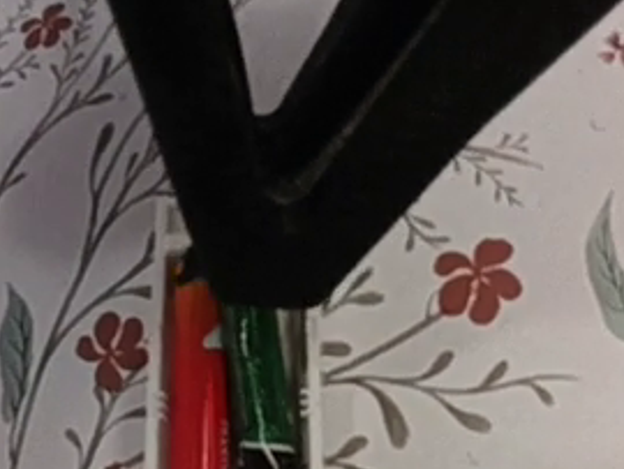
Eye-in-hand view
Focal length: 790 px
**Question:** distance camera the spot at x=583, y=276
I need it in inches.
**Answer:** 6.0 inches

**Question:** How much deeper does the spot at x=590, y=269 sit in the image than the spot at x=128, y=10? I need it in inches.
**Answer:** 3.3 inches

**Question:** Please tell me the depth of the spot at x=562, y=352 as seen from the camera. I need it in inches.
**Answer:** 5.8 inches

**Question:** How far is the spot at x=280, y=172 from where the picture was taken? I need it in inches.
**Answer:** 4.4 inches

